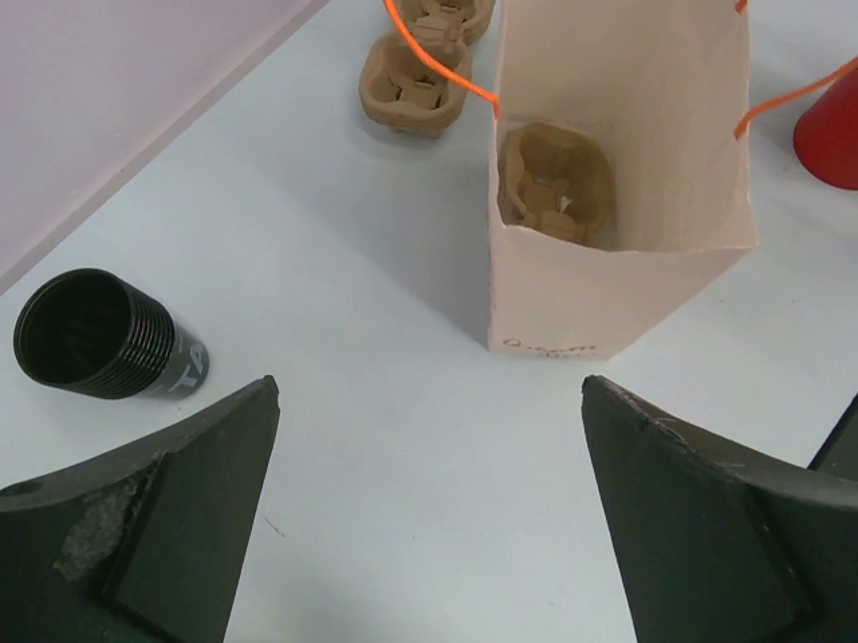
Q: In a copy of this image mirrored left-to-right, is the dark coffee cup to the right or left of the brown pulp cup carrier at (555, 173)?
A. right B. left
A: A
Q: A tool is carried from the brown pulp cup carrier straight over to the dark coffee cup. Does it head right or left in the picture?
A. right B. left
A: B
